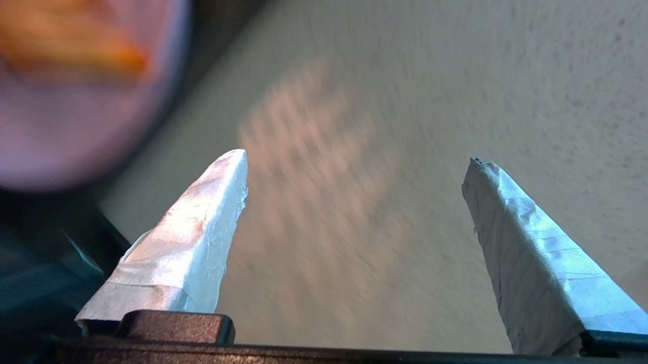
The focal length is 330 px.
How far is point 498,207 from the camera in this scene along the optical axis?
95mm

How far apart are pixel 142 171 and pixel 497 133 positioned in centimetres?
24.6

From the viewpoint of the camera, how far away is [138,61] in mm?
160

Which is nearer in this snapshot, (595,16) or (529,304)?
(529,304)

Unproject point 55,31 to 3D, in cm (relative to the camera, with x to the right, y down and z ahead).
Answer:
(-13.8, -7.8, 16.6)

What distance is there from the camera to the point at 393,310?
0.217 meters

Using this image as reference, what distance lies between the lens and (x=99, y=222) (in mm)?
259

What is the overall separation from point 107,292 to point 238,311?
186 millimetres

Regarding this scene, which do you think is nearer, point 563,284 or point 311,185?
point 563,284

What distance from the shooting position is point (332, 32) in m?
0.199

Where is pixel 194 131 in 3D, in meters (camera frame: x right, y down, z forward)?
(-0.092, -0.036, 0.227)

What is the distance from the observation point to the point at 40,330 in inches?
8.21

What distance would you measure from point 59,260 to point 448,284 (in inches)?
10.83

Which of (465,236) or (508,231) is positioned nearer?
(508,231)

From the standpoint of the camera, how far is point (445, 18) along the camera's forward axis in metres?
0.185

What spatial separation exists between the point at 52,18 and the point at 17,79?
0.154 feet

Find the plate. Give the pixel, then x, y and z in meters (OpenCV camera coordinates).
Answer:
(76, 127), at (-0.132, -0.030, 0.172)

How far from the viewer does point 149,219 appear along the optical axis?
25.6cm
